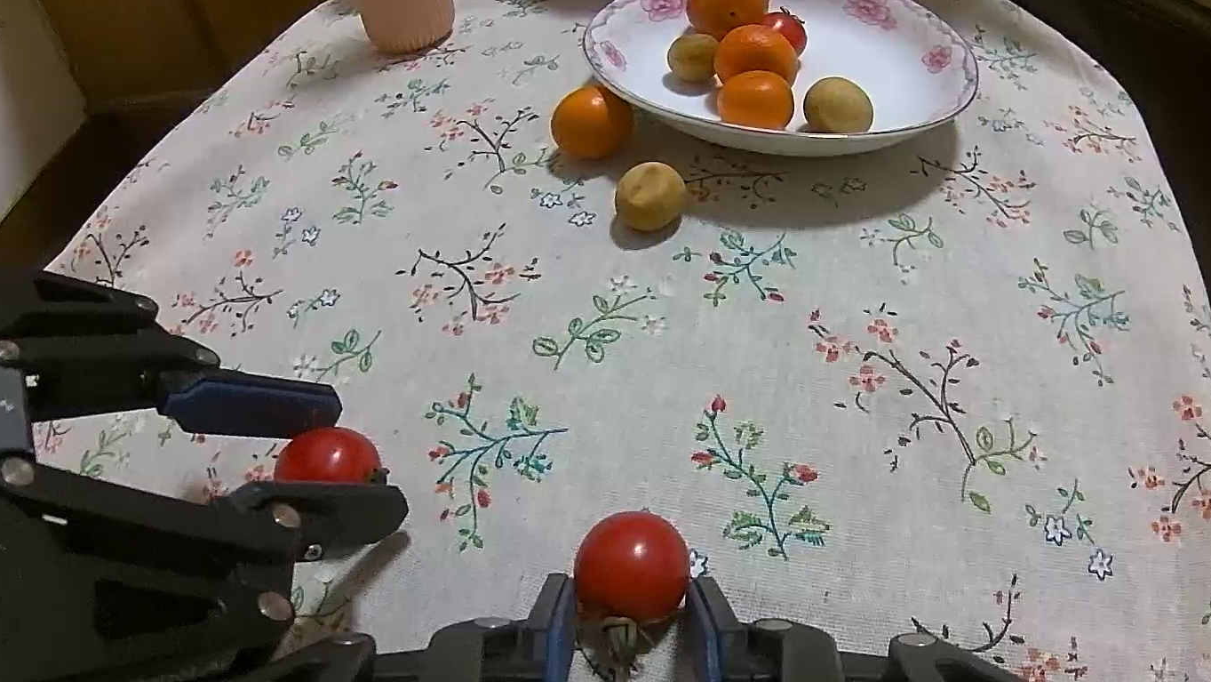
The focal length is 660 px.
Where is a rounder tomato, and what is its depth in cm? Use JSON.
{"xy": [632, 566], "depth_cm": 13.9}
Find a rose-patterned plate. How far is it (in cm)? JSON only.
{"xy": [932, 22], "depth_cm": 26.1}
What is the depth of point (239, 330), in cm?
23.7
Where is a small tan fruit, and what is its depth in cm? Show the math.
Location: (649, 196)
Opposite edges: (614, 200), (690, 195)
Span in pixels = √((690 − 614)² + (200 − 195)²) = 76 px
Real span ≈ 2.8 cm
Depth = focal length × real span ÷ span in pixels = 660 × 2.8 ÷ 76 = 24.3 cm
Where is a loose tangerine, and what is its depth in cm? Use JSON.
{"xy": [592, 122], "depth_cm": 24.6}
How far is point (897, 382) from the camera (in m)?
0.198
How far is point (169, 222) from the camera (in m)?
0.276
